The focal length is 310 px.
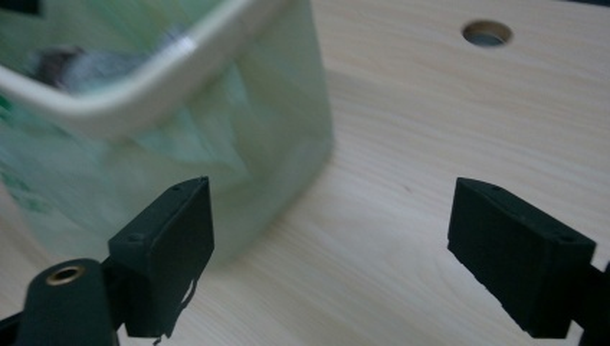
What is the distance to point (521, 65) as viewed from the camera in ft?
0.986

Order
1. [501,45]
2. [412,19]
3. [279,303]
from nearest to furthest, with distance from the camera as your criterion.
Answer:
[279,303] → [501,45] → [412,19]

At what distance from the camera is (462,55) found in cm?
31.8

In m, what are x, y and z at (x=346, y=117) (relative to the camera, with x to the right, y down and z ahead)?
(0.038, -0.051, 0.289)

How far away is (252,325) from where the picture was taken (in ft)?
0.660

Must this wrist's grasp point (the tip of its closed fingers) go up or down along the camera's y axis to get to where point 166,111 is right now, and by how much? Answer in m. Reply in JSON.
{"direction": "up", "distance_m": 0.033}

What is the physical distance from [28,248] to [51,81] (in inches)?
5.85

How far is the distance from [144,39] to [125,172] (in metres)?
0.164

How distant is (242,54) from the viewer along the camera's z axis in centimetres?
16.1

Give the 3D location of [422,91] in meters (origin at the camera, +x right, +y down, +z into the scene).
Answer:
(0.112, -0.077, 0.297)

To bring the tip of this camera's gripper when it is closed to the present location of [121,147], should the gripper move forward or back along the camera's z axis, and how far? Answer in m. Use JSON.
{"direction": "forward", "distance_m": 0.021}

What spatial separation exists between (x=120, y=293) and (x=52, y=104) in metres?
0.095

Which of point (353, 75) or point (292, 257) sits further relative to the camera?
point (353, 75)

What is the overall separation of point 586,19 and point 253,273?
16.40 inches

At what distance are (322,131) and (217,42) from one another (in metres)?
0.130

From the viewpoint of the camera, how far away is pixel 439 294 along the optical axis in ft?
0.650

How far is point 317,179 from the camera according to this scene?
0.837 ft

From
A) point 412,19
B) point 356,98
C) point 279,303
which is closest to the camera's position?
point 279,303

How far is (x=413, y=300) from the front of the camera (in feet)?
0.650

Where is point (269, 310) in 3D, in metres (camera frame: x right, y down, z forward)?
(-0.023, 0.090, 0.204)

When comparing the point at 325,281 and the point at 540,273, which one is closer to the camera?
the point at 540,273

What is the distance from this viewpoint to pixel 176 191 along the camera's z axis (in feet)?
0.281

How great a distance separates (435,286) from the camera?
0.201 m

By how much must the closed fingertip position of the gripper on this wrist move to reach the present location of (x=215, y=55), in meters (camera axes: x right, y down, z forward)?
(-0.050, -0.060, 0.031)

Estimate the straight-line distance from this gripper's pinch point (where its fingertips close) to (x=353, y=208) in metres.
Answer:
0.130

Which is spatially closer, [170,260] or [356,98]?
[170,260]

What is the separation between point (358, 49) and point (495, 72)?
0.449ft
